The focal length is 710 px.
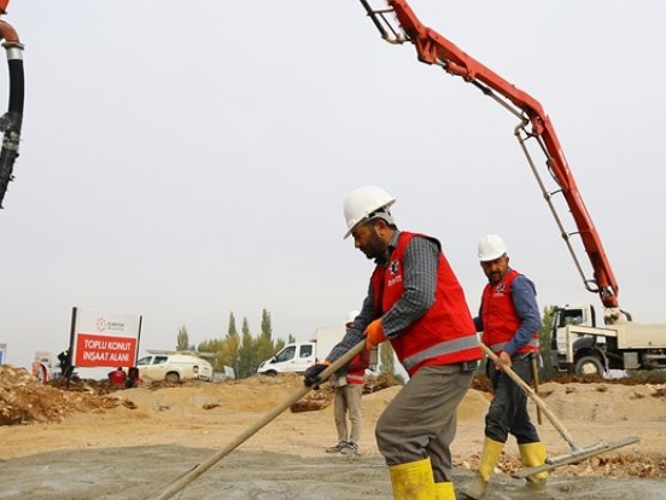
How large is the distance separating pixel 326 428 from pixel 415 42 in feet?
23.7

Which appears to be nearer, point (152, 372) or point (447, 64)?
point (447, 64)

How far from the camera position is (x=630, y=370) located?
773 inches

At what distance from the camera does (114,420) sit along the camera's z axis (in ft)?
47.7

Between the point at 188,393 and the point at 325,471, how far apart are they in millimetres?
15077

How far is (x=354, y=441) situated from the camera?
830 centimetres

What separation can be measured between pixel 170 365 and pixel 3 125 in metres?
24.4

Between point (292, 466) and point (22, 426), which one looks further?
point (22, 426)

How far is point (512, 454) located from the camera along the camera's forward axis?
7795 millimetres

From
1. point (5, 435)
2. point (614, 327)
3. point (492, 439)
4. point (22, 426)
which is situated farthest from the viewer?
point (614, 327)

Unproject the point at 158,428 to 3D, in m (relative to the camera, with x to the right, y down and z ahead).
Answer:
(-2.94, 3.08, 12.62)

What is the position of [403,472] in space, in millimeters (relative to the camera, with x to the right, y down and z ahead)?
(337, 1024, 3231)

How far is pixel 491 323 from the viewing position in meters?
5.68

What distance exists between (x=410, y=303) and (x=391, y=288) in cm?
24

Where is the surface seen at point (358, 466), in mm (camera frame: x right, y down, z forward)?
(263, 1977, 6456)

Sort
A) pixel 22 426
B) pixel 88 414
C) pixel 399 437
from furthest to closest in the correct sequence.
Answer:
1. pixel 88 414
2. pixel 22 426
3. pixel 399 437

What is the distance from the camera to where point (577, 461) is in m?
5.80

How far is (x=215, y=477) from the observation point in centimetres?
547

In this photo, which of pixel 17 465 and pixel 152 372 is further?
pixel 152 372

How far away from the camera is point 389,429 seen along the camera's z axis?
128 inches

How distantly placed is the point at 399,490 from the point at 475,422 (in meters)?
12.7

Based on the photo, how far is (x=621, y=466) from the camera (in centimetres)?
617

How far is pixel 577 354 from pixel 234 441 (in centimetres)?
1830
